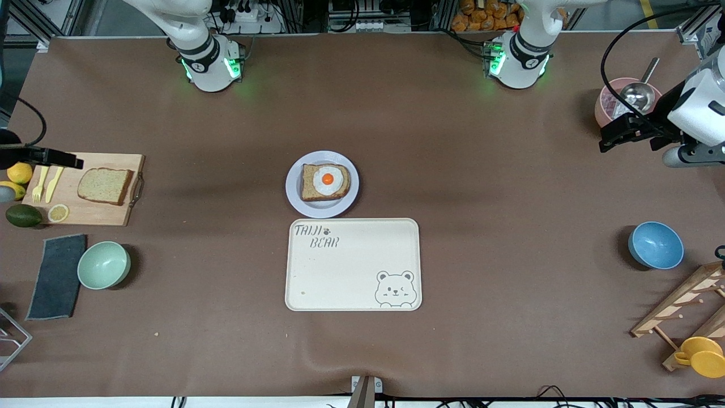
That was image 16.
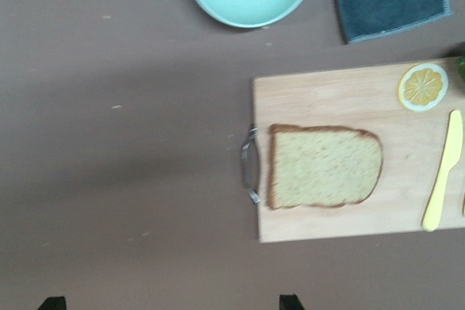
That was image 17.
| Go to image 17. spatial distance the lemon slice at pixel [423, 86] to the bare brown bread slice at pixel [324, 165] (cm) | 15.0 |
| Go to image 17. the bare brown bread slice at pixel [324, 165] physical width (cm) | 15.1 |
